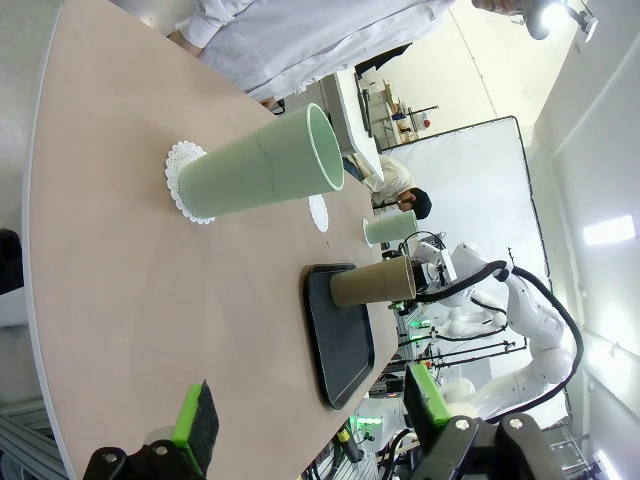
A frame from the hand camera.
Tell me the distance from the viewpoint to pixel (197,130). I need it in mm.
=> 414
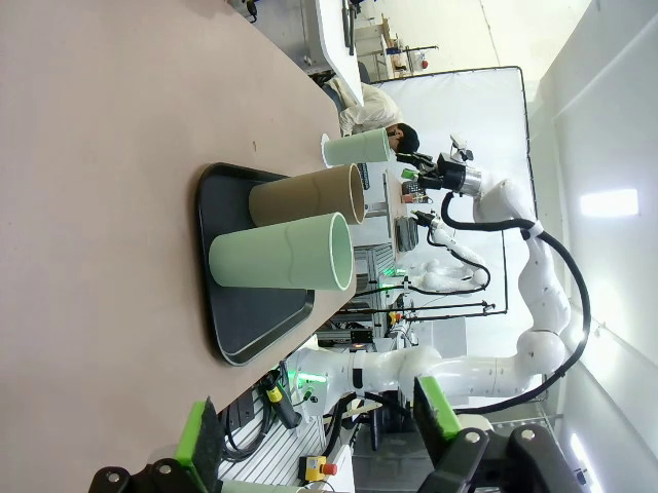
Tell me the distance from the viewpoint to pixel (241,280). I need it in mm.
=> 430
